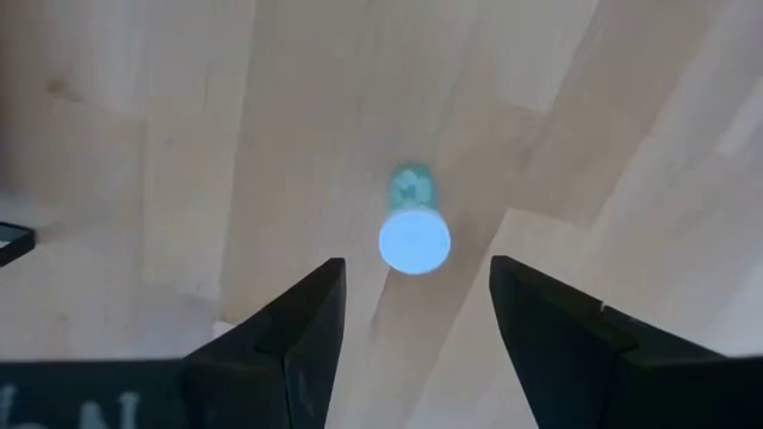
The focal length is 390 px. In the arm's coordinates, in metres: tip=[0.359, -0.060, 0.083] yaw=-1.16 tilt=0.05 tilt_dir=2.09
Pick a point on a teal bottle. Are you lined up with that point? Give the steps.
Teal bottle: pixel (415, 238)
Spot straight below the gripper: (413, 232)
Error right in the picture ≈ 0.001 m
Error up in the picture ≈ -0.003 m
Picture right, in the arm's axes = (cos(yaw), sin(yaw)) = (cos(-1.16), sin(-1.16)) = (0.399, -0.917)
Picture up, in the arm's axes = (-sin(yaw), cos(yaw)) = (0.917, 0.399)
Move = error right · picture right + error up · picture up = 0.001 · (0.399, -0.917) + (-0.003) · (0.917, 0.399) = (-0.002, -0.002) m
Goal = tip + move = (0.359, -0.060) + (-0.002, -0.002) = (0.357, -0.062) m
Distance to move = √((-0.002)² + (-0.002)²) = 0.003 m
Lined up (within 0.02 m)? 0.003 < 0.02, so yes
